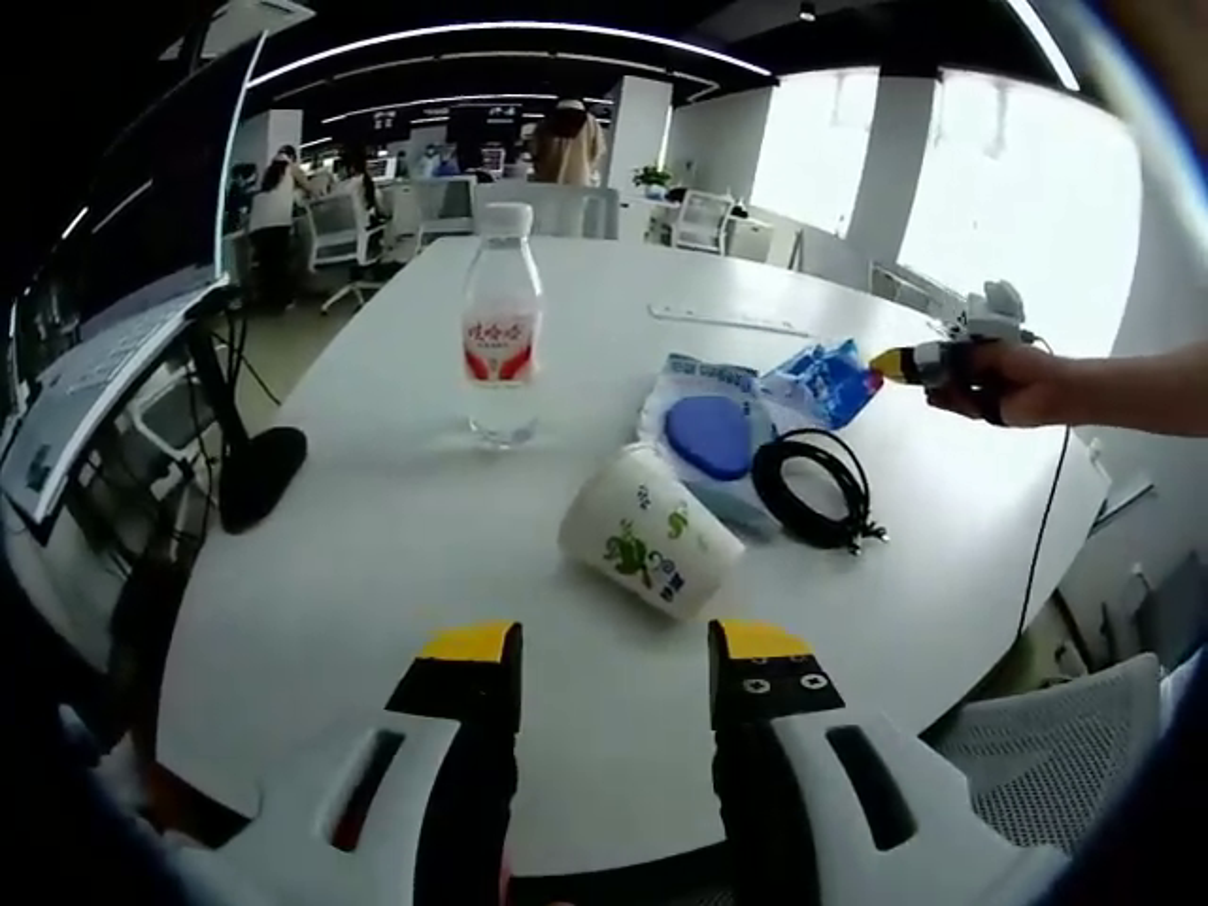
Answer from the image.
Query: If the round blue-lidded pack stays put, does the white paper cup need a nudge closer to the camera or farther from the camera to meet it?
Result: farther
Query: Is the white paper cup wider than 2.4cm across? Return a boolean.
Result: True
